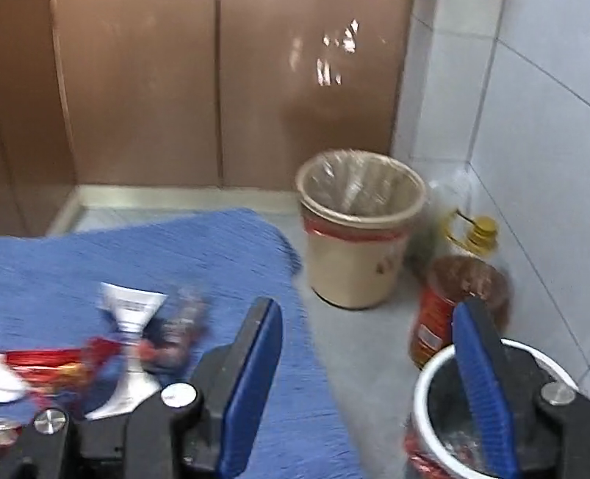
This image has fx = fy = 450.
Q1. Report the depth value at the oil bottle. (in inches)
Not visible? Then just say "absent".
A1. 31.3

